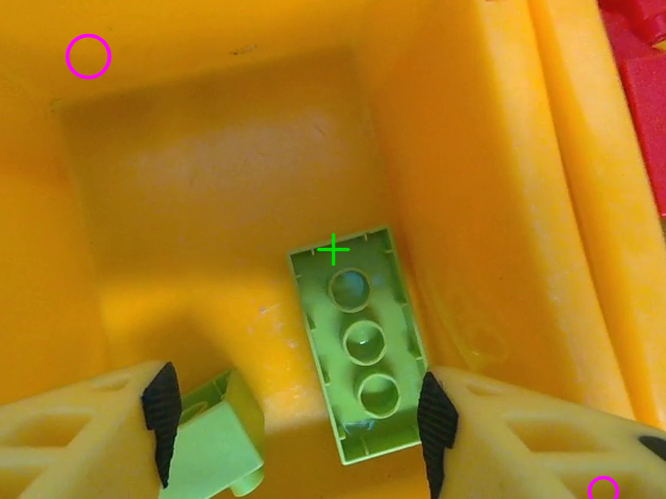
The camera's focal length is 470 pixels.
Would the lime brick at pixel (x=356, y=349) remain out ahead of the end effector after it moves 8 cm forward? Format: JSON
{"answer": false}
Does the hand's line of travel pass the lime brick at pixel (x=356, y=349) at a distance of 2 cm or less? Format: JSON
{"answer": false}
